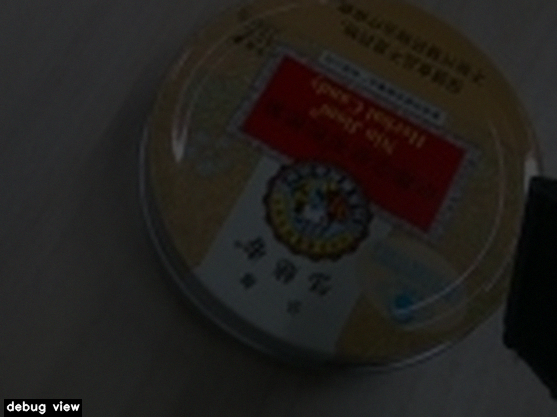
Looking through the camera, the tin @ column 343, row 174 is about 13.9 centimeters away.
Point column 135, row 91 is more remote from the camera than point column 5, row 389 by 2.4 centimeters.
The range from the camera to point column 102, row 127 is 15.7 centimeters.
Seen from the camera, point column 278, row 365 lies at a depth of 15.0 centimeters.
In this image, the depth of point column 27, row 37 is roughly 16.0 centimeters.
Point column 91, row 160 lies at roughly 15.4 centimeters from the camera.
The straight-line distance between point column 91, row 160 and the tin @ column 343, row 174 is 5.1 centimeters.
